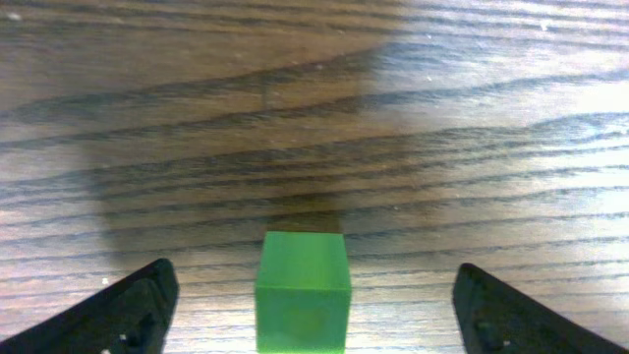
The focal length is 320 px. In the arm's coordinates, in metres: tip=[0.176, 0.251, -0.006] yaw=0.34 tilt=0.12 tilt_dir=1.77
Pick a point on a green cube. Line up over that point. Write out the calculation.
Green cube: pixel (302, 285)
Going straight down, the gripper lands at: (314, 279)
Error right in the picture ≈ -0.004 m
Error up in the picture ≈ 0.008 m
Picture right, in the arm's axes = (cos(yaw), sin(yaw)) = (cos(0.34), sin(0.34)) = (0.943, 0.333)
Picture up, in the arm's axes = (-sin(yaw), cos(yaw)) = (-0.333, 0.943)
Move = error right * picture right + error up * picture up = -0.004 * (0.943, 0.333) + 0.008 * (-0.333, 0.943) = (-0.006, 0.006) m
Target = tip + move = (0.176, 0.251) + (-0.006, 0.006) = (0.170, 0.257) m
Length of the move = sqrt((-0.006)^2 + 0.006^2) = 0.008 m
Lined up before the move (within 0.02 m)? 0.008 < 0.02, so yes
